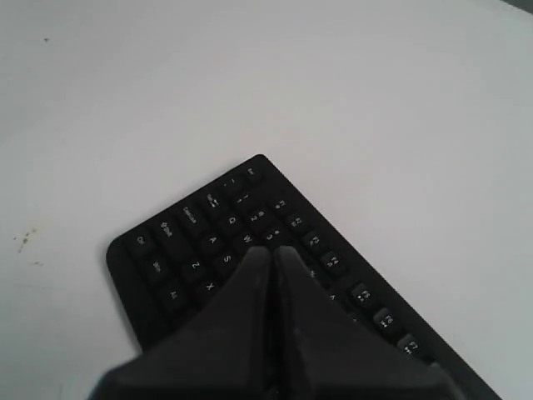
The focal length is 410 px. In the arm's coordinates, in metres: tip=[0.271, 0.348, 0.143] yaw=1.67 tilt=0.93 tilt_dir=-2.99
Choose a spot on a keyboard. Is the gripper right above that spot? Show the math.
Keyboard: at (171, 262)
Where the gripper would land: (280, 376)
Error right in the picture ~ -0.073 m
Error up in the picture ~ 0.069 m
Picture right, in the arm's axes = (cos(yaw), sin(yaw)) = (cos(1.67), sin(1.67)) = (-0.099, 0.995)
Picture up, in the arm's axes = (-sin(yaw), cos(yaw)) = (-0.995, -0.099)
Move = error right * picture right + error up * picture up = -0.073 * (-0.099, 0.995) + 0.069 * (-0.995, -0.099) = (-0.061, -0.079) m
Target = tip + move = (0.271, 0.348) + (-0.061, -0.079) = (0.210, 0.269) m
Distance to move = sqrt((-0.061)**2 + (-0.079)**2) = 0.100 m
Lined up (within 0.02 m)? 0.100 >= 0.02, so no
